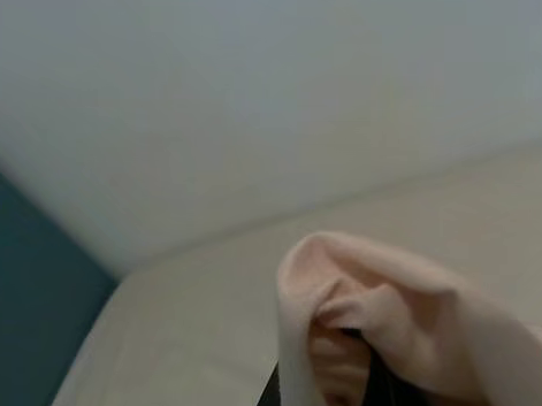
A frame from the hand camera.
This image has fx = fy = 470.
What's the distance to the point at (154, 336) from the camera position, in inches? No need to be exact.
32 in.
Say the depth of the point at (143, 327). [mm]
848 mm.
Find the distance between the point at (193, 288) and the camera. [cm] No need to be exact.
87 cm.
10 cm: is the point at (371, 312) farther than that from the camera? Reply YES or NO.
NO.
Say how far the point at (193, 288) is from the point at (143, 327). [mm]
112 mm.
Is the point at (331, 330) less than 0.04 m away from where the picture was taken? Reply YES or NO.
NO.
